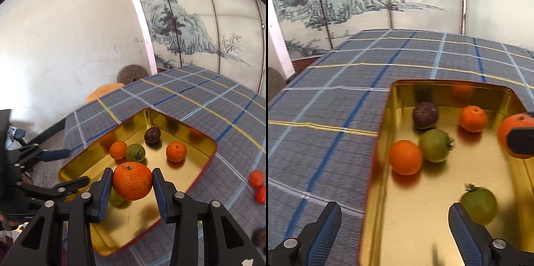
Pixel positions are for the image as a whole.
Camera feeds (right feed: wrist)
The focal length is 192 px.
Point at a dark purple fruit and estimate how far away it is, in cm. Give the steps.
Pixel: (425, 115)
Edges: (412, 116), (438, 116)
Size in pixels = 438 - 412 = 26 px
True size ≈ 3.4 cm
Distance = focal length · true size / size in pixels = 192 · 3.4 / 26 = 25.1 cm
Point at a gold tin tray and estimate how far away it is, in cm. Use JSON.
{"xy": [411, 255], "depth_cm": 15.6}
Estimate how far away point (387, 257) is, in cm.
15.6
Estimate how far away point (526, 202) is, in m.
0.17
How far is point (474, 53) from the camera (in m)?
0.44
